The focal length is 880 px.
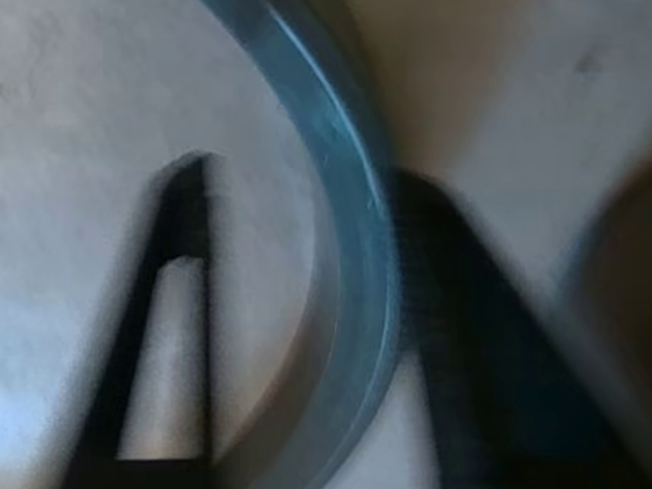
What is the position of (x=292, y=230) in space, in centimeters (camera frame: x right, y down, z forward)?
(-0.6, -0.2, 15.2)

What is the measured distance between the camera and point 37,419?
190mm

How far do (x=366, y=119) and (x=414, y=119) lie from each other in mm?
28

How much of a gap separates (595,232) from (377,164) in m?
0.06

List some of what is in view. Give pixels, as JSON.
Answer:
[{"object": "hoop", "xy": [362, 248]}]

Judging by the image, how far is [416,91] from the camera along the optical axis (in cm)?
14.7

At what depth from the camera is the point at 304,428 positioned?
6.81 inches

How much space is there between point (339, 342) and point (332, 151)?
0.04 m

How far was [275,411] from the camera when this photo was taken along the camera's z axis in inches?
6.98

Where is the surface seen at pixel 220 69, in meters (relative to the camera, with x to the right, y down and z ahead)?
(-0.017, -0.028, 0.137)

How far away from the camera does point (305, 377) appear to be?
16.9cm

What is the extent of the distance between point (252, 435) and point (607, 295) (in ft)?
0.25

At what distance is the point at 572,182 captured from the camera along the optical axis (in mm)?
164

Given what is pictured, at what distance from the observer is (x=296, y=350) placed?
0.17m

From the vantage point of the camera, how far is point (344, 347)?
0.16 meters
